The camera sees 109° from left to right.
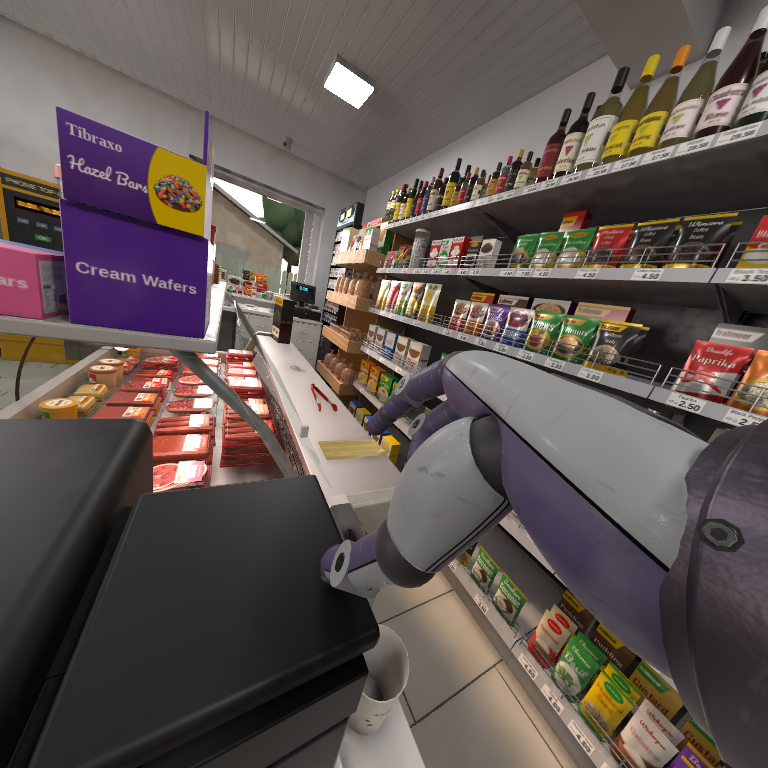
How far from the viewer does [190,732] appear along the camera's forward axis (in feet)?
0.29

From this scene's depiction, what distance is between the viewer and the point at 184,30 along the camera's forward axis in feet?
6.18

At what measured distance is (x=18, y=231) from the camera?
7.972 feet

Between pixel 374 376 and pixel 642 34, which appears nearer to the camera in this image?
pixel 642 34

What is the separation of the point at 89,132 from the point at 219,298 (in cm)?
67.5

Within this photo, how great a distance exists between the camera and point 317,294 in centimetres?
401.4

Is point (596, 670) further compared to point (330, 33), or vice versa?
point (330, 33)

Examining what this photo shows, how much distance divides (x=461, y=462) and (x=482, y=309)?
1415 mm

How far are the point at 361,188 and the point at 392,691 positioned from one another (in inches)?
183.72

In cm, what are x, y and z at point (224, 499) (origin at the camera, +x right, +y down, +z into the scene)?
(-10.5, 7.6, 17.9)

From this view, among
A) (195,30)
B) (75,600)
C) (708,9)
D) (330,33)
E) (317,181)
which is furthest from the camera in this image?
(317,181)

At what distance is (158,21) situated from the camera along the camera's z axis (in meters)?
1.86

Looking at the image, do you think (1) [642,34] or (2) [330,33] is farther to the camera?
(2) [330,33]

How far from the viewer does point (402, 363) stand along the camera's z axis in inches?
75.36

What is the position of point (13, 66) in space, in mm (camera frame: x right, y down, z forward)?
(-3083, -2642, 2254)

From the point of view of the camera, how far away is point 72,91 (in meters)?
2.43

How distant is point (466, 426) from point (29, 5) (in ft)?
14.06

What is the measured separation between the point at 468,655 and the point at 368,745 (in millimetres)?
1123

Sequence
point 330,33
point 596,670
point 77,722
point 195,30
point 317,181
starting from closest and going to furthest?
point 77,722, point 596,670, point 330,33, point 195,30, point 317,181

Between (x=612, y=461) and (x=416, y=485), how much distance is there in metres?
0.05

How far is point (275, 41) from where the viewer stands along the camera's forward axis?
5.892 feet

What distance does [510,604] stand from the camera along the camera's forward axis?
1099 mm

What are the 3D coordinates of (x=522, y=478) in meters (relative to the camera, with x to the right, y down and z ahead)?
(0.032, 0.022, 0.062)
